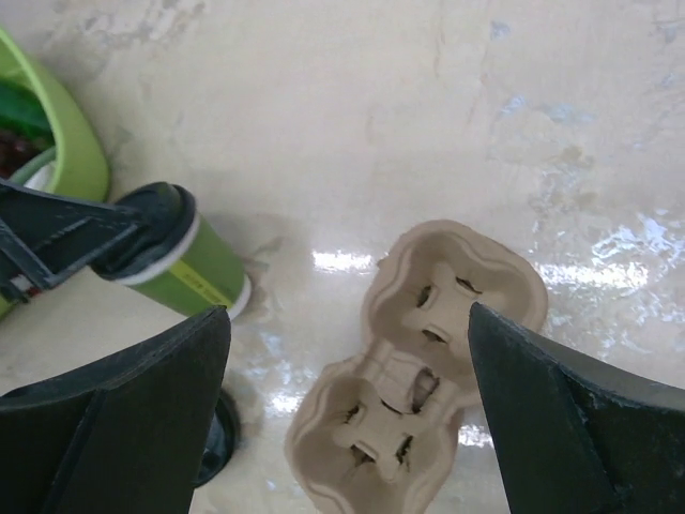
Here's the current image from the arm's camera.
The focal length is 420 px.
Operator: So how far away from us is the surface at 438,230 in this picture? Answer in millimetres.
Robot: approximately 274mm
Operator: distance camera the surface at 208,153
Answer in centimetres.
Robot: approximately 44.4cm
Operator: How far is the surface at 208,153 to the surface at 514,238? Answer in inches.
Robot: approximately 12.5in
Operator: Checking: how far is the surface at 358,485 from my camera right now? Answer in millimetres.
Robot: approximately 296mm
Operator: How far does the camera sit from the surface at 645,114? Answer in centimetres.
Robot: approximately 31.4cm
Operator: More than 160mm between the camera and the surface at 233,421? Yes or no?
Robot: yes
